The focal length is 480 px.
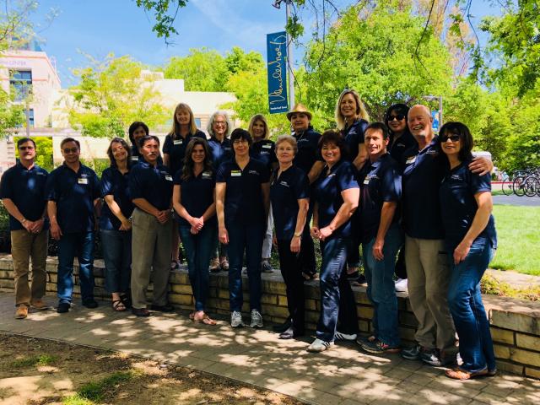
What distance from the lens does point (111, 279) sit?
6000mm

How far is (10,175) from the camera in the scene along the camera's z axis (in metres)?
6.00

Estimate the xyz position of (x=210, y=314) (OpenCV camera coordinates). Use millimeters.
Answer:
(-717, 1347, 5777)

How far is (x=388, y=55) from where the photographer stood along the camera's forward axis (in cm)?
2350

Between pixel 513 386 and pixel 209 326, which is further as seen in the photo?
pixel 209 326

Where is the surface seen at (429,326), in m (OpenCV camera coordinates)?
(1.37, 1.07, 4.11)

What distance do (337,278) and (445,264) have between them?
3.28ft

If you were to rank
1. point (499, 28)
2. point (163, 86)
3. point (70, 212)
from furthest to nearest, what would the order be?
point (163, 86)
point (499, 28)
point (70, 212)

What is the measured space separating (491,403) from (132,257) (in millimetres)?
4210

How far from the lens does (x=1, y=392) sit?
3711mm

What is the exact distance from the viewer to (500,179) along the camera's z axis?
116 ft

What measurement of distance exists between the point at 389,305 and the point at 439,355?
1.89 ft

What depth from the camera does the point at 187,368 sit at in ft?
13.6

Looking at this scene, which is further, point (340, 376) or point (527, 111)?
point (527, 111)

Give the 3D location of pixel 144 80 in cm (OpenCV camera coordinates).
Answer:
(-872, -849, 3338)

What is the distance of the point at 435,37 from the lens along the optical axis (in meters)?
21.1

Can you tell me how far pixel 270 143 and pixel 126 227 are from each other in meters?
2.04

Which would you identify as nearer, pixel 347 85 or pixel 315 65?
pixel 315 65

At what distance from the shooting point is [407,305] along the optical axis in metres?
4.39

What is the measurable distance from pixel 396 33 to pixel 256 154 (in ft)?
66.0

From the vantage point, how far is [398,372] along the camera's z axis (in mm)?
3922

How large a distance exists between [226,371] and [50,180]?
11.6 ft

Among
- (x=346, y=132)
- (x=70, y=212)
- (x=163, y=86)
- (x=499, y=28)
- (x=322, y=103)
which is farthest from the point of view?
(x=163, y=86)
